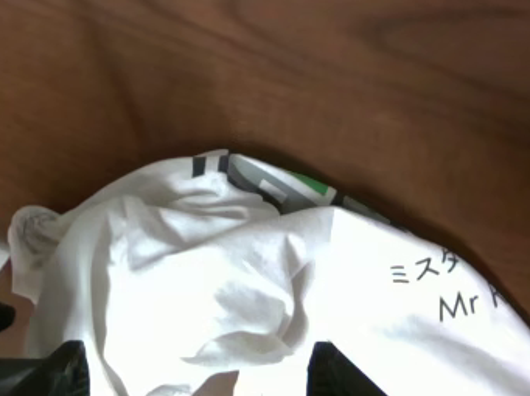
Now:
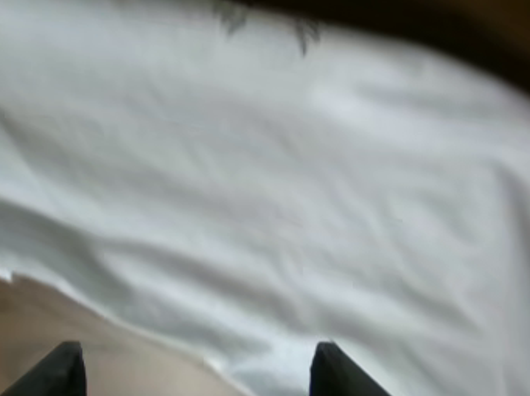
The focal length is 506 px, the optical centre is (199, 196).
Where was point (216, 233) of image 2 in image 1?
out of view
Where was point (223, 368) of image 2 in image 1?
out of view
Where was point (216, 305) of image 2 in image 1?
out of view
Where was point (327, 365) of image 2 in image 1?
on the gripper
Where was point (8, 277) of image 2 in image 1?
out of view
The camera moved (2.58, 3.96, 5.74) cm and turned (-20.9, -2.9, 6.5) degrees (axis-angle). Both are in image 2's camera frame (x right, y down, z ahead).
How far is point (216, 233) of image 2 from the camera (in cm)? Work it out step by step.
In image 1: out of view, so can't triangulate
Depth by eye ≈ 30.2 cm
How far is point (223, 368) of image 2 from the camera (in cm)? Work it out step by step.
In image 1: out of view, so can't triangulate
Depth by eye ≈ 31.5 cm
